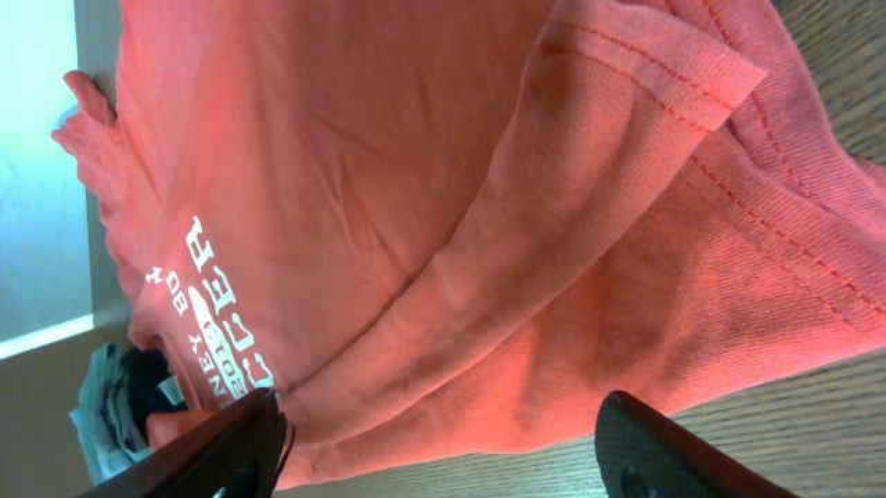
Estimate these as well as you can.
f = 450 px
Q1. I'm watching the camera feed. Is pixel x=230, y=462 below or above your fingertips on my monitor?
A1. below

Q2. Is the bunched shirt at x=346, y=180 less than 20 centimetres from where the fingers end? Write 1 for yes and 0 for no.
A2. 1

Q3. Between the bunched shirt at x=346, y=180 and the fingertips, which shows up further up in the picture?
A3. the bunched shirt at x=346, y=180

